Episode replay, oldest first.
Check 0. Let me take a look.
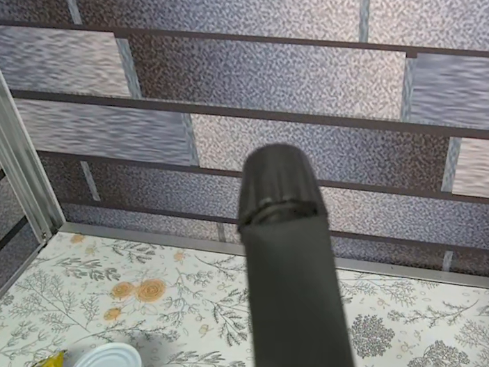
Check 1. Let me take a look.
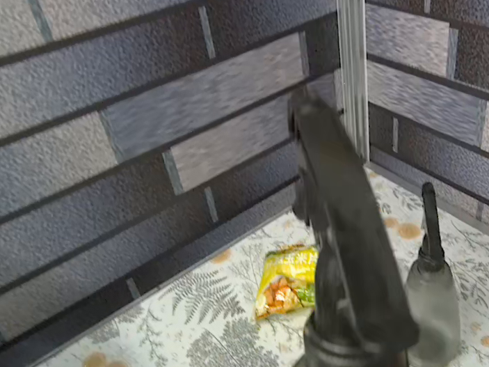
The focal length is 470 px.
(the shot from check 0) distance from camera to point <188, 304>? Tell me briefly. 648 mm or so.
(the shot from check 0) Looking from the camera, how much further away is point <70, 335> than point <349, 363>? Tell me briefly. It's 565 mm deeper.
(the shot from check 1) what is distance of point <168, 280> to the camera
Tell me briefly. Its depth is about 860 mm.
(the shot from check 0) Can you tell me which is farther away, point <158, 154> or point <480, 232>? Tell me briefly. Point <158, 154> is farther.
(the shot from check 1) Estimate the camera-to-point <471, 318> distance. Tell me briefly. 605 mm.
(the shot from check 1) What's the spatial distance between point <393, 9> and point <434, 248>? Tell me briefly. Straight line: 444 mm.
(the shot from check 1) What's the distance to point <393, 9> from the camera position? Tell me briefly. Around 773 mm.
